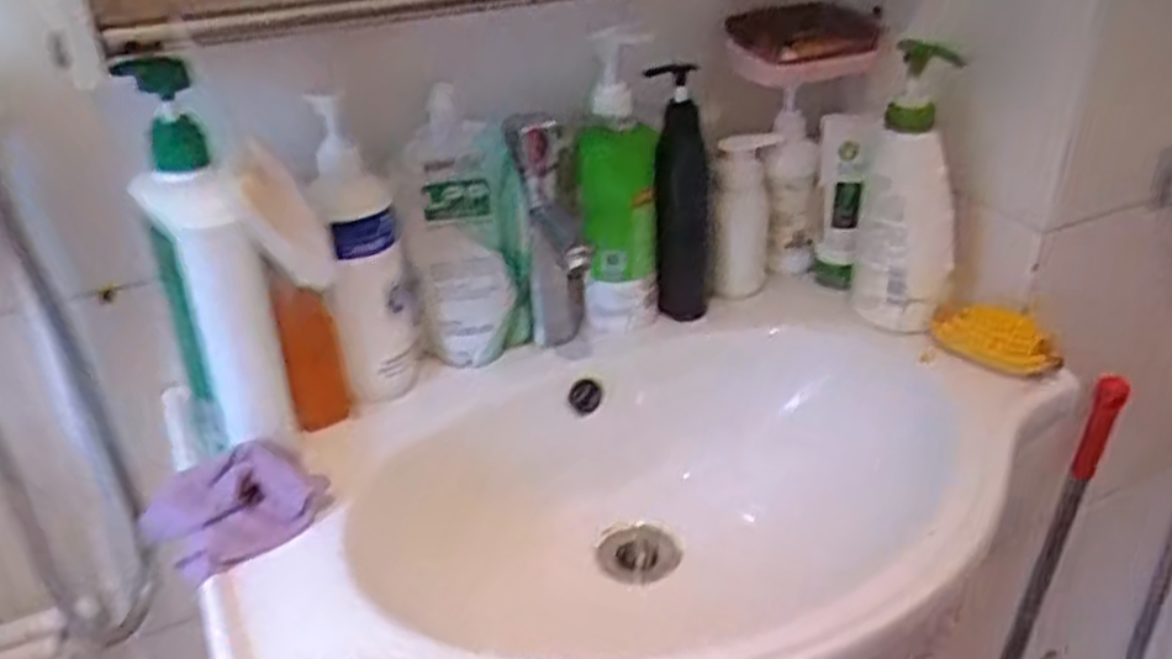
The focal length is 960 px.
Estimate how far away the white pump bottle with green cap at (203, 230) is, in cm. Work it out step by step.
Opposite edges: (148, 57), (256, 439)
Real size ≈ 25.6 cm
Apparent size = √((256 − 148)² + (439 − 57)²) = 397 px
Distance from the camera = focal length × real size ÷ apparent size = 960 × 25.6 ÷ 397 = 61.9 cm
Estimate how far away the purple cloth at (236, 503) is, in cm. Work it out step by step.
Opposite edges: (149, 539), (304, 465)
Real size ≈ 11.2 cm
Apparent size = √((304 − 149)² + (539 − 465)²) = 172 px
Distance from the camera = focal length × real size ÷ apparent size = 960 × 11.2 ÷ 172 = 62.5 cm
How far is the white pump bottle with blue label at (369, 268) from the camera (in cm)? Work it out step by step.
Opposite edges: (329, 93), (388, 400)
Real size ≈ 23.1 cm
Apparent size = √((388 − 329)² + (400 − 93)²) = 313 px
Distance from the camera = focal length × real size ÷ apparent size = 960 × 23.1 ÷ 313 = 70.8 cm
